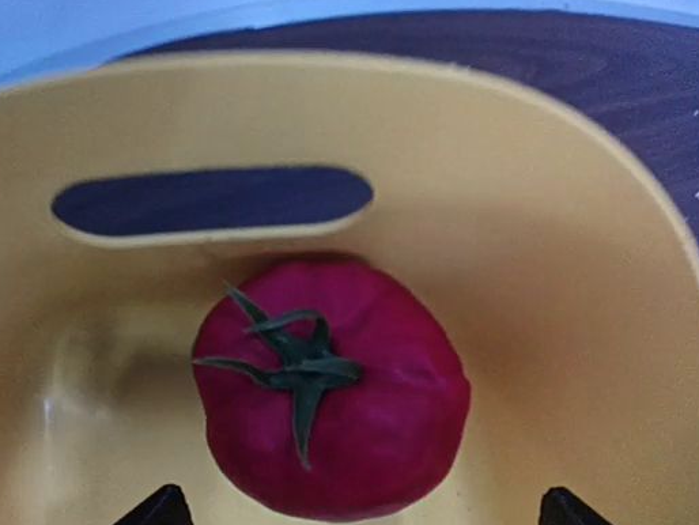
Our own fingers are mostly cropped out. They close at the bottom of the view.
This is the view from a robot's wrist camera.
In the gripper's forward direction, the gap from the tips to the yellow plastic basket at x=620, y=294 measures 25 millimetres.
On the wrist cam picture, the yellow plastic basket at x=620, y=294 is away from where the fingers aim, vertically, by 43 millimetres up.
The side offset from the fingertips to the yellow plastic basket at x=620, y=294 works out to 61 millimetres to the right.
